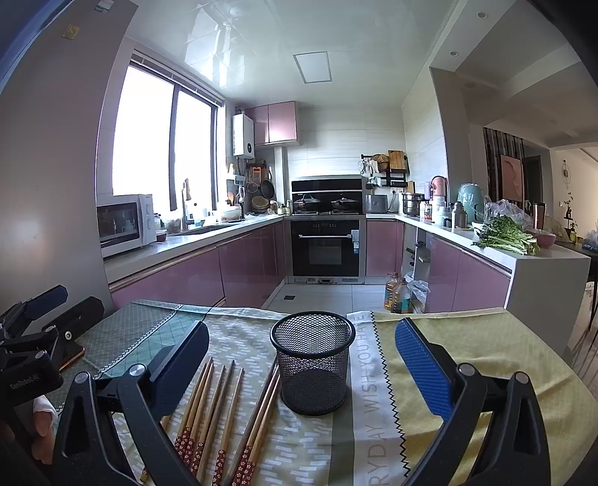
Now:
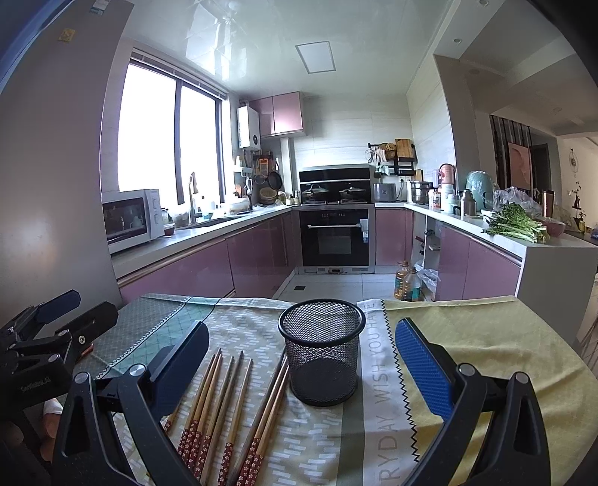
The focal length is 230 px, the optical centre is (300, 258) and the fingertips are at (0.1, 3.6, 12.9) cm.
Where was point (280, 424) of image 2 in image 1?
[271, 433]
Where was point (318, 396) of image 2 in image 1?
[309, 406]
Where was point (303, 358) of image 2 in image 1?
[294, 368]
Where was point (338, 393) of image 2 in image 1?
[328, 403]
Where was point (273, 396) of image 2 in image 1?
[265, 405]
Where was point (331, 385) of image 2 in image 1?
[321, 395]
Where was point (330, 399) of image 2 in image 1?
[320, 409]
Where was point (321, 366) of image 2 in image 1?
[311, 377]
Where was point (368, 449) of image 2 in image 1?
[358, 457]
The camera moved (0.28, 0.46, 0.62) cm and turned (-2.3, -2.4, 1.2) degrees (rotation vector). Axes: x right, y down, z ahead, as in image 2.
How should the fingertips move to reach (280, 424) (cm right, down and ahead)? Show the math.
Same point in image 1: (271, 433)
Lens distortion: too large to triangulate
Depth by eye ~ 19.3 cm
Right of the camera ~ -2.1 cm
Down from the camera ~ 17.4 cm
From the fingertips = (right, down, depth) - fingertips = (-2.1, 17.4, 19.3) - (0.1, 3.6, 12.9) = (-2.2, 13.8, 6.4) cm
Between the fingers? no
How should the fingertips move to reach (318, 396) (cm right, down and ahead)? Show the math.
Same point in image 1: (309, 406)
Lens distortion: too large to triangulate
Depth by eye ~ 21.3 cm
Right of the camera ~ 1.9 cm
Down from the camera ~ 14.8 cm
From the fingertips = (right, down, depth) - fingertips = (1.9, 14.8, 21.3) - (0.1, 3.6, 12.9) = (1.8, 11.2, 8.4) cm
Between the fingers? no
